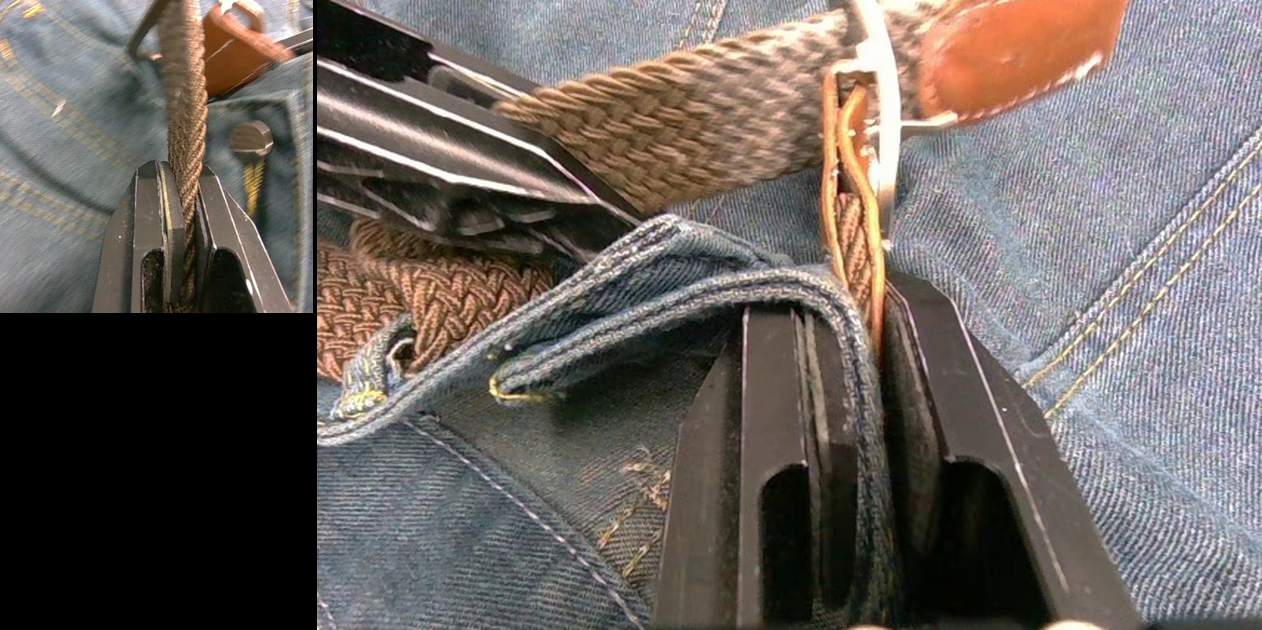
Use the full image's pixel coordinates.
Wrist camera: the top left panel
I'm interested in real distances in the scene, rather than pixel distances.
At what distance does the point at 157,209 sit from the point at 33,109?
0.300 feet

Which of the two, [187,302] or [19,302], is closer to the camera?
[187,302]

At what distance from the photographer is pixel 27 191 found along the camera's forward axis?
111 mm

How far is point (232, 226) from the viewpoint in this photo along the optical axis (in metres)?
0.062

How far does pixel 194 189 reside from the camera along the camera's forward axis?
0.070 metres

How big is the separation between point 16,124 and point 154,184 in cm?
8.3

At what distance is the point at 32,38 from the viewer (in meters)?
0.138

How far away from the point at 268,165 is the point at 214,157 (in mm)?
24

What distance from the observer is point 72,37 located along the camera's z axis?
0.143 m

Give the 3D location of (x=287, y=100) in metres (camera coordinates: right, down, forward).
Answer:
(0.051, -0.022, 0.097)

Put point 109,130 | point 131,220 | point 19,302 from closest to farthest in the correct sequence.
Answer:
1. point 131,220
2. point 19,302
3. point 109,130

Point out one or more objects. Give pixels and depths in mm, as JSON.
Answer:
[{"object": "braided belt", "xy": [183, 110], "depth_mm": 74}]

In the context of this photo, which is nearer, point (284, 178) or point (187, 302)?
point (187, 302)

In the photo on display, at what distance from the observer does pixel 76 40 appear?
0.143 metres

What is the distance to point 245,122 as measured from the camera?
11.1 centimetres

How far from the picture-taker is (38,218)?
108mm

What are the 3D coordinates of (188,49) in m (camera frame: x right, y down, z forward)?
(0.009, -0.030, 0.072)
